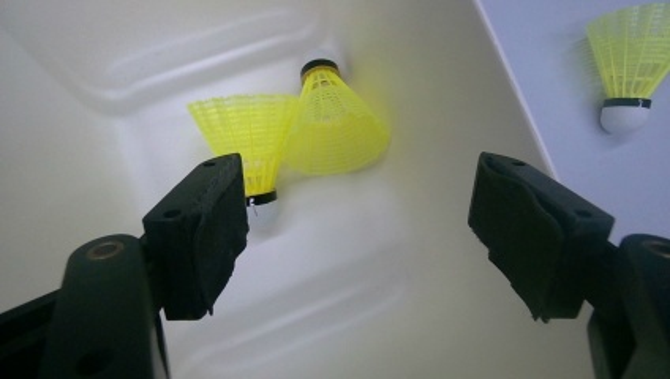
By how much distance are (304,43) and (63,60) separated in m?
0.17

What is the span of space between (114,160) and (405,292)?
213mm

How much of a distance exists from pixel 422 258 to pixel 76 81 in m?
0.27

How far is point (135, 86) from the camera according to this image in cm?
23.6

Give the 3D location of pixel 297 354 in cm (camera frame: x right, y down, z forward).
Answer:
(-2.3, 10.6, 21.7)

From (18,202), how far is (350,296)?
0.22 meters

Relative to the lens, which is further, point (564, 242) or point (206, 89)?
point (206, 89)

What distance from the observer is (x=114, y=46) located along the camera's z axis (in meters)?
0.24

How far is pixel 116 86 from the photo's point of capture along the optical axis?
0.23 metres

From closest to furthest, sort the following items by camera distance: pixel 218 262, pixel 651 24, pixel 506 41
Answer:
1. pixel 218 262
2. pixel 651 24
3. pixel 506 41

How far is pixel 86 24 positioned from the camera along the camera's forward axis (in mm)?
239

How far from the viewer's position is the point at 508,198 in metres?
0.09

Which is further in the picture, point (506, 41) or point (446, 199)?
point (506, 41)

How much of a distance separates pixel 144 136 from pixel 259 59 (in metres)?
0.10

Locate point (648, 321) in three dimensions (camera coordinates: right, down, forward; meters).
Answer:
(0.051, 0.021, 0.055)

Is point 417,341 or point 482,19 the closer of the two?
point 417,341

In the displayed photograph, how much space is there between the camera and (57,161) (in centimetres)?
22.4

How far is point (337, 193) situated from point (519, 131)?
14.3 cm

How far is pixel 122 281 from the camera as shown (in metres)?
0.06

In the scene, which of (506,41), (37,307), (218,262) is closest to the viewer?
(37,307)

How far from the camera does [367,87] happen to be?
250 mm

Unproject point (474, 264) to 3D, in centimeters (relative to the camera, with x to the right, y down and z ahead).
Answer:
(9.7, 5.2, 23.4)

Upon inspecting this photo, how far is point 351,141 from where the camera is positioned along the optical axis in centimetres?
21.7
